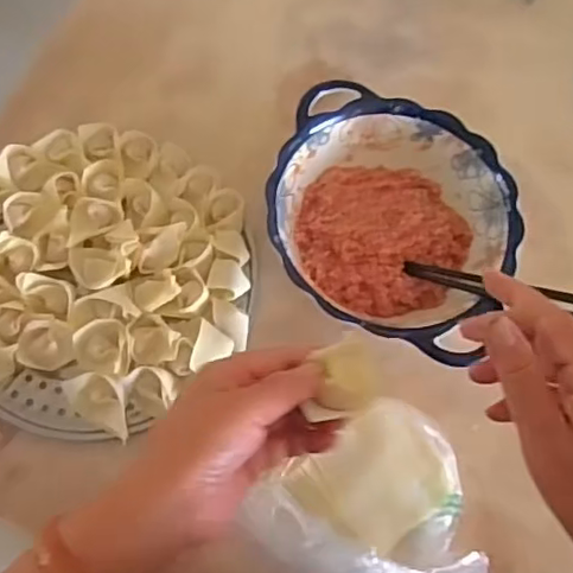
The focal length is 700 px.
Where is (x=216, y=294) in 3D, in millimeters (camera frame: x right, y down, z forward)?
(-60, 5, 580)

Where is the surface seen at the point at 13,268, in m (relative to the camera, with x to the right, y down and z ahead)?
(-0.227, -0.016, 0.567)

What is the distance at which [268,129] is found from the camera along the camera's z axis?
65.2cm

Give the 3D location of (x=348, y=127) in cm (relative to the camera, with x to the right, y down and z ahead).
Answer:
(5.1, -13.7, 59.2)

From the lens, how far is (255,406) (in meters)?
0.366

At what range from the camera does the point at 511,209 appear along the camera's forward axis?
56.3cm

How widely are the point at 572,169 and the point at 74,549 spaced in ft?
1.762

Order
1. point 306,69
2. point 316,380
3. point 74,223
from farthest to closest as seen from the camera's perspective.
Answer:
point 306,69, point 74,223, point 316,380

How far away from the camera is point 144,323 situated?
557mm

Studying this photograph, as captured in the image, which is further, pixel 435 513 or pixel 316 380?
pixel 435 513

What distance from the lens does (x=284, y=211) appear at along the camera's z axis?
56.2cm

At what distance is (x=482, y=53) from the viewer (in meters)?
0.695

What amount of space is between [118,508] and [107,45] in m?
0.479

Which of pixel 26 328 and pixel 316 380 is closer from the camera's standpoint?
pixel 316 380

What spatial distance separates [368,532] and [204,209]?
0.937ft

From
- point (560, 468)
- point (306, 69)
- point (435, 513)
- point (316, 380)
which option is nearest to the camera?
point (560, 468)

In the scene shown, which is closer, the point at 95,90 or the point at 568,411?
the point at 568,411

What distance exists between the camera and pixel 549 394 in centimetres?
35.6

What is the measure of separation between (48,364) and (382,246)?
285 millimetres

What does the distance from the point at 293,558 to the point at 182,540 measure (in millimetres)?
160

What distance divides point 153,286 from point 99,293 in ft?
0.146

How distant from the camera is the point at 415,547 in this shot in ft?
1.740

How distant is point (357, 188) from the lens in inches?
23.69
